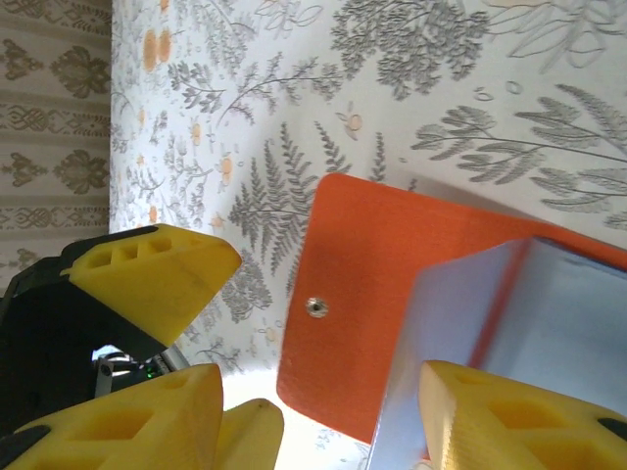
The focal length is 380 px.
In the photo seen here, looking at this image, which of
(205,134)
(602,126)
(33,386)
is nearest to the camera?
(602,126)

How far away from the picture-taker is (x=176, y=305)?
166 millimetres

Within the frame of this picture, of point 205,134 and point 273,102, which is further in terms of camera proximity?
point 205,134

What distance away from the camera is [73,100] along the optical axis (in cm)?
53.6

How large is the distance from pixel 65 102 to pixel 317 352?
1.865ft

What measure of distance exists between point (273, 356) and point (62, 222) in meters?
0.499

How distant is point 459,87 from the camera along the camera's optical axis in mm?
140

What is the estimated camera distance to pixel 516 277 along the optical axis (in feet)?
0.401

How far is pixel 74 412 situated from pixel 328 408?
0.335ft

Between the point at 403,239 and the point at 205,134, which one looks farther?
the point at 205,134

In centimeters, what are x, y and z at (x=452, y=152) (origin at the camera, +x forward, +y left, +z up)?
(14.4, -5.1, 3.1)

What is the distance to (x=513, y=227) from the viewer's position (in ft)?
0.395

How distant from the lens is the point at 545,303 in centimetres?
11.8

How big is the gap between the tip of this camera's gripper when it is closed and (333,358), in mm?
54

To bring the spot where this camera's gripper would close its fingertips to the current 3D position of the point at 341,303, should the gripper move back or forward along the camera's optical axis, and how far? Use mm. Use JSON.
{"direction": "forward", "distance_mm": 47}

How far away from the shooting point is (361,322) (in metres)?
0.138

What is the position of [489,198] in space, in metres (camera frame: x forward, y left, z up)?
(0.135, -0.061, 0.013)

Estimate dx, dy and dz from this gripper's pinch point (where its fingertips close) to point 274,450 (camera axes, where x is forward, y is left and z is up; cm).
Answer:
(0.8, 1.2, -2.2)

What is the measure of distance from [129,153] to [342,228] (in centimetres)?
40.1

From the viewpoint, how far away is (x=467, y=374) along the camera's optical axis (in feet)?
0.265

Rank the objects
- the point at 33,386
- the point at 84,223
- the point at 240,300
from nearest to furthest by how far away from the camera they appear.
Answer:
the point at 33,386
the point at 240,300
the point at 84,223

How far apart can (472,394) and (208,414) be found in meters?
0.055

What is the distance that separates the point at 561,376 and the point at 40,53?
2.110 ft

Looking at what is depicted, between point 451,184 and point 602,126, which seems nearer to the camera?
point 602,126

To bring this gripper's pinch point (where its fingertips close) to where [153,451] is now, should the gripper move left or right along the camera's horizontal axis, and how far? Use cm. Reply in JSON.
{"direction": "left", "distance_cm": 2.6}

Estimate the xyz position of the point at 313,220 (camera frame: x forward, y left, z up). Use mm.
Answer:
(139, 1, 5)

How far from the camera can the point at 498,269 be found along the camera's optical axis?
0.122m
